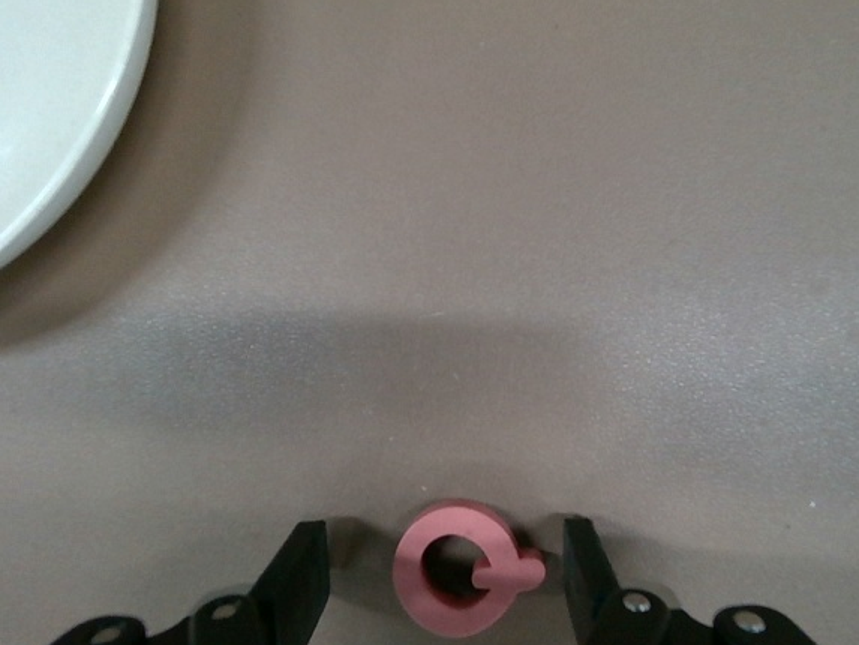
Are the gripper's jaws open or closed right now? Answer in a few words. The gripper is open.
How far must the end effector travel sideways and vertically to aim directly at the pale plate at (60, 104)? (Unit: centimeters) 10.4 cm left, then 12.2 cm up
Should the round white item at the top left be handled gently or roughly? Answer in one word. Gently
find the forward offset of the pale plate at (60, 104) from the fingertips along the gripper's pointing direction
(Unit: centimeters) 0.8 cm
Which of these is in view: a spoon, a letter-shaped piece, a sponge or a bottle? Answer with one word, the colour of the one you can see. Pink
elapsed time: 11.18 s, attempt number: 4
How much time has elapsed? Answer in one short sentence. The elapsed time is 11.18 s.
